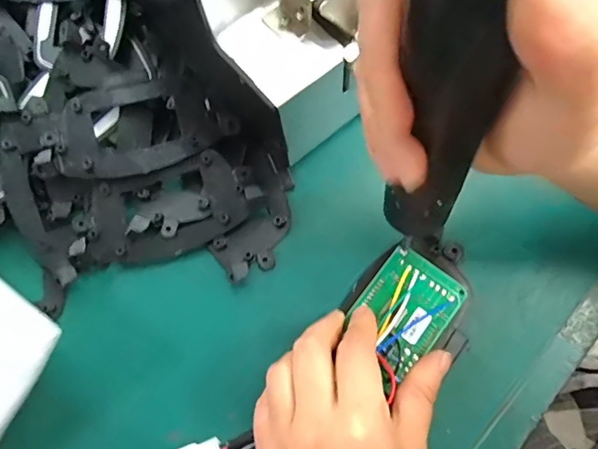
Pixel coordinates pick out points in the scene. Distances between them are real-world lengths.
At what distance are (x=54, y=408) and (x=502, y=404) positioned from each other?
0.26 metres

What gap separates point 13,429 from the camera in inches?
10.60

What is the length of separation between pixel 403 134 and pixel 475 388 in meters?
0.17

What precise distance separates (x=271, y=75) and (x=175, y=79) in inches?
3.75

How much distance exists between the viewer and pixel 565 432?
0.34 m

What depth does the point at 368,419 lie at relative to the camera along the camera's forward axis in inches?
8.31

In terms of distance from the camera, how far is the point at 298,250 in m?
0.30

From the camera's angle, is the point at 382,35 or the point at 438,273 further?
the point at 438,273

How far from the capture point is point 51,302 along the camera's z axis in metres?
0.30

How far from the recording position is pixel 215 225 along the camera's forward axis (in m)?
0.30

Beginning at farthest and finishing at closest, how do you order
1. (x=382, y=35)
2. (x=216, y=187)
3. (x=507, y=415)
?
(x=216, y=187), (x=507, y=415), (x=382, y=35)

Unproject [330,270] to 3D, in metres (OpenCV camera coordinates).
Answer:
(0.020, 0.029, 0.294)

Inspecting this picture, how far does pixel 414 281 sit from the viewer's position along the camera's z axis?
28.0 centimetres

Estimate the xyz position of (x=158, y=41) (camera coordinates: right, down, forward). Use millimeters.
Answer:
(-105, -136, 348)

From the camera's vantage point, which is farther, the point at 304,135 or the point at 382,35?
the point at 304,135

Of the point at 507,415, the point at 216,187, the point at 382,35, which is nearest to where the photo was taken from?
the point at 382,35

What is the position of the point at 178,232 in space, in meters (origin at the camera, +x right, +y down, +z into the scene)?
(-0.077, 0.005, 0.299)

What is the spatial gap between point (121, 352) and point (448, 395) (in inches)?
7.65

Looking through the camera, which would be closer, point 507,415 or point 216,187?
point 507,415

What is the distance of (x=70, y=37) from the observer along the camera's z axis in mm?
309

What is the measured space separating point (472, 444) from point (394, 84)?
0.21 meters

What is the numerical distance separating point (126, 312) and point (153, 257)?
3.7 centimetres

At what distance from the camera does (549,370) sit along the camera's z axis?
0.27m
